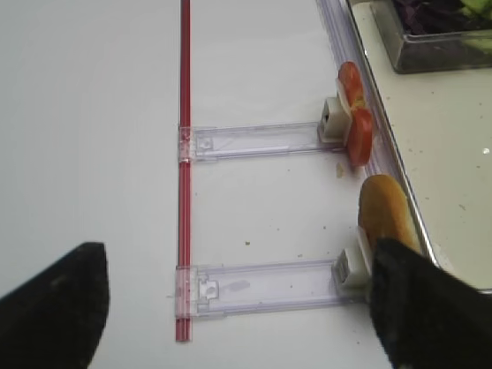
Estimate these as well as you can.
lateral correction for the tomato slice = right
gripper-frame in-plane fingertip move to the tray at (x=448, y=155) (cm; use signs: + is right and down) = (+17.9, +5.2)
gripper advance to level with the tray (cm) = 24.1
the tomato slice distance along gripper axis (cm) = 21.8
